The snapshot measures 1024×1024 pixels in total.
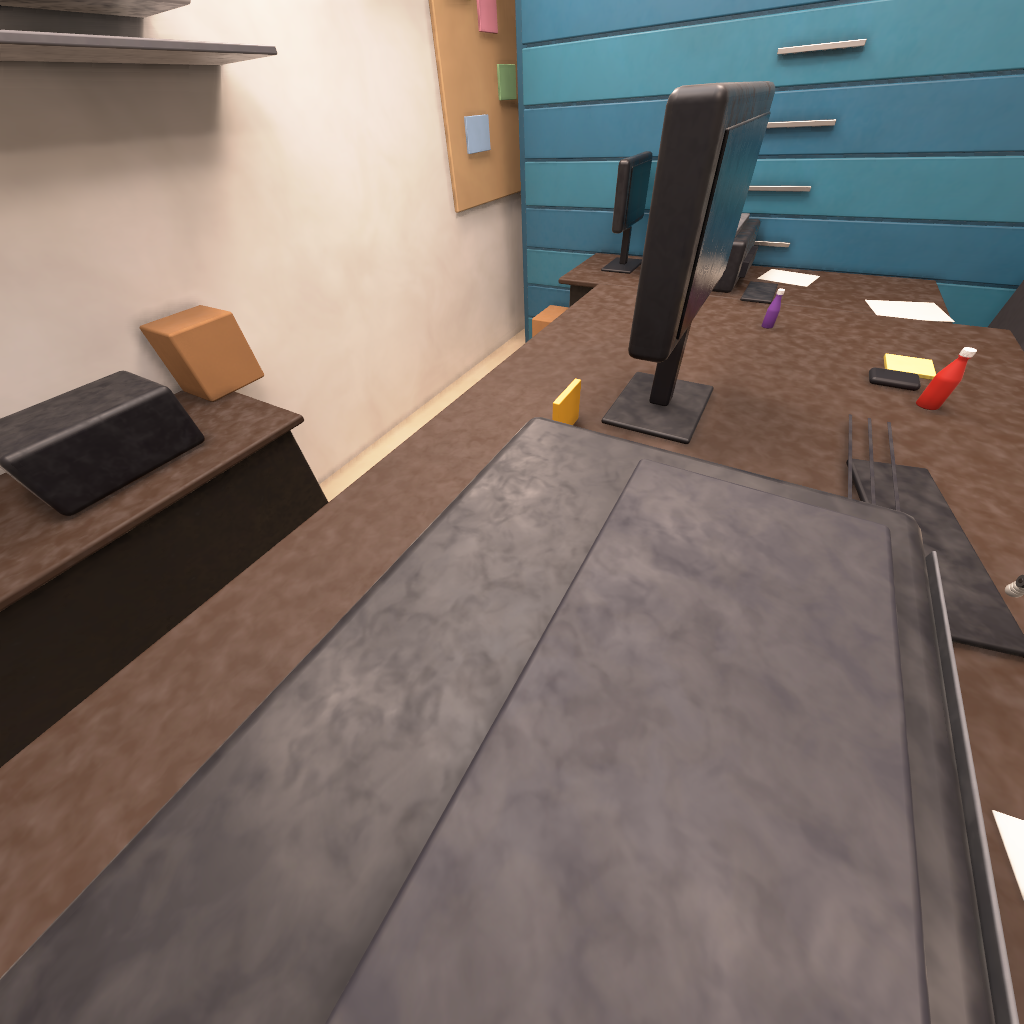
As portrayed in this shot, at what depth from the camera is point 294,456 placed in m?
1.46

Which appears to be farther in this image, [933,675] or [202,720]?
[202,720]

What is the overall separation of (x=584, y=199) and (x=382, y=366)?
1625 mm

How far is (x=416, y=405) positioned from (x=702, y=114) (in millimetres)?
2371

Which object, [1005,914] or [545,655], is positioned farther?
[1005,914]

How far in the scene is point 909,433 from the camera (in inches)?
43.44

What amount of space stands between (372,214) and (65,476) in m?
1.78

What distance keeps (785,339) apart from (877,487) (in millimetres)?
886

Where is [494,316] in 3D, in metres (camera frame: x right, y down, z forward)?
(-0.141, -1.576, 3.223)

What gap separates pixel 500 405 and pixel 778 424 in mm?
835

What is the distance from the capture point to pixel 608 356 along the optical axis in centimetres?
152.9

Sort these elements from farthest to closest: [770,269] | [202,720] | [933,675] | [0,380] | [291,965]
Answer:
[770,269]
[0,380]
[202,720]
[933,675]
[291,965]

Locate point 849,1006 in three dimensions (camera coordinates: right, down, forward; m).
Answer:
(0.179, 0.262, 0.212)

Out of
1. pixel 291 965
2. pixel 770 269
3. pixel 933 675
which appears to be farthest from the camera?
pixel 770 269

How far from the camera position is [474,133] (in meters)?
2.36

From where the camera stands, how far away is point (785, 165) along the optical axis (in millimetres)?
1965

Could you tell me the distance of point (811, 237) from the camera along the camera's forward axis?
6.824 feet

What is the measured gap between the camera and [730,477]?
54.8cm

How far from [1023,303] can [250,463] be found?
3.17m

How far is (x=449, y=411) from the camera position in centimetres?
131.2

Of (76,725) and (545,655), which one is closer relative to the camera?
(545,655)

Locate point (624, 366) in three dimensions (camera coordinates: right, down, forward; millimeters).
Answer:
(413, -534, 1465)

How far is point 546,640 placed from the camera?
36.5cm
